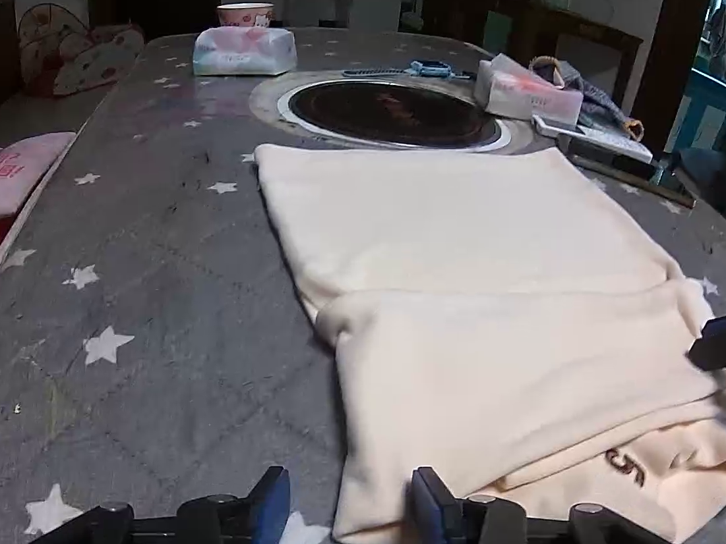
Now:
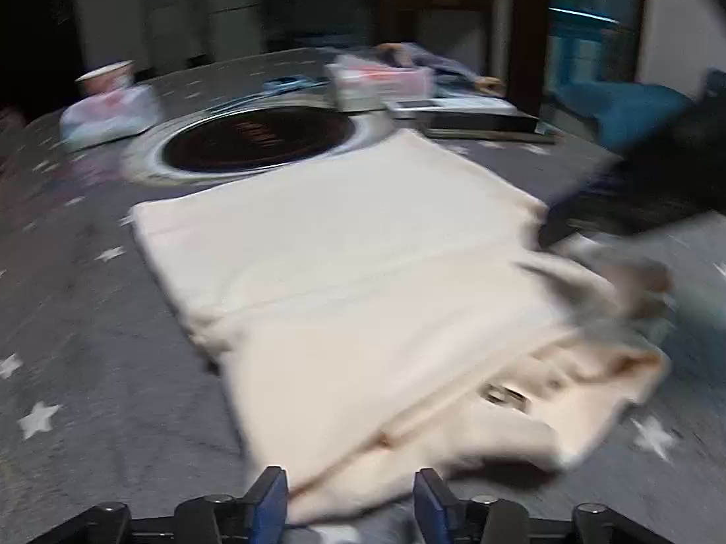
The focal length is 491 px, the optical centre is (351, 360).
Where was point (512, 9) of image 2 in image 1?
[648, 57]
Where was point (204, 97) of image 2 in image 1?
[343, 59]
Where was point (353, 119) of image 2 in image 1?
[497, 123]
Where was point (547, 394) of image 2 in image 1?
[663, 473]
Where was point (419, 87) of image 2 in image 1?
[568, 109]
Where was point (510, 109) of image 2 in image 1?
[649, 158]
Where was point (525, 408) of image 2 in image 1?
[641, 482]
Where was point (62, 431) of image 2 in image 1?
[130, 367]
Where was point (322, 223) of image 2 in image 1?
[459, 221]
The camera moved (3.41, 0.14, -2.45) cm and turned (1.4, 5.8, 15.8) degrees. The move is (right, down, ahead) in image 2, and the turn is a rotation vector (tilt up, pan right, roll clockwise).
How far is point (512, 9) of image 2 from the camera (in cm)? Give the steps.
Match in image 1: (648, 57)
Lens distortion: too large to triangulate
Depth by eye ≈ 201.5 cm
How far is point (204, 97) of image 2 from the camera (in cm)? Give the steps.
Match in image 1: (343, 59)
Lens distortion: too large to triangulate
Depth by eye ≈ 68.3 cm
